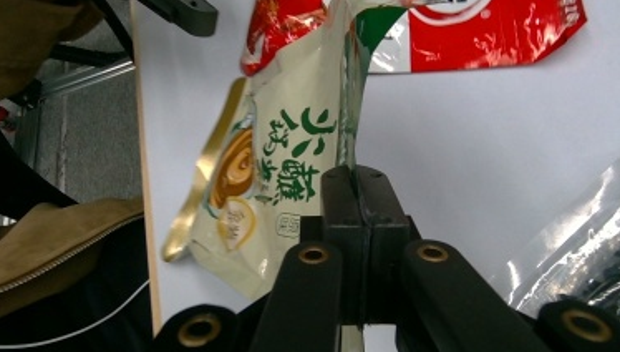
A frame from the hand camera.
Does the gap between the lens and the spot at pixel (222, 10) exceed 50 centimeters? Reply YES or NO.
NO
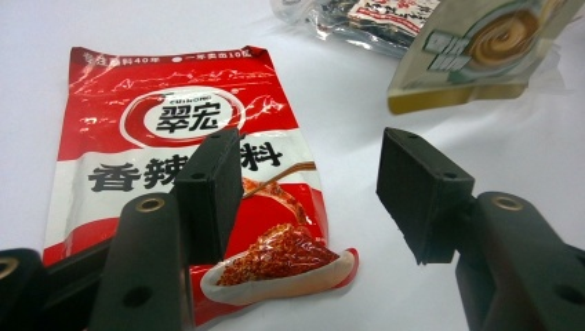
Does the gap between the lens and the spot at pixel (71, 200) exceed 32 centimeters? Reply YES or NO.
NO
